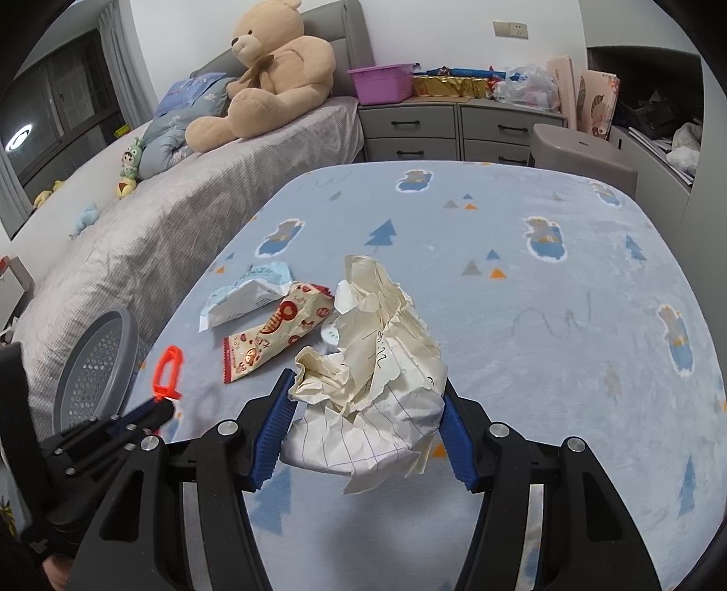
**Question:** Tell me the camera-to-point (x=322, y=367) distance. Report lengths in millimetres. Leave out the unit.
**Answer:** 107

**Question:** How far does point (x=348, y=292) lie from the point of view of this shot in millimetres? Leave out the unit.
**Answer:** 117

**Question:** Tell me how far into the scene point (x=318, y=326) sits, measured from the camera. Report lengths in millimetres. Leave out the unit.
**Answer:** 253

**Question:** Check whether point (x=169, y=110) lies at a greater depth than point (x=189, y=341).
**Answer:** Yes.

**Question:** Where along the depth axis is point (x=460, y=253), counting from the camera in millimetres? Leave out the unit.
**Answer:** 283

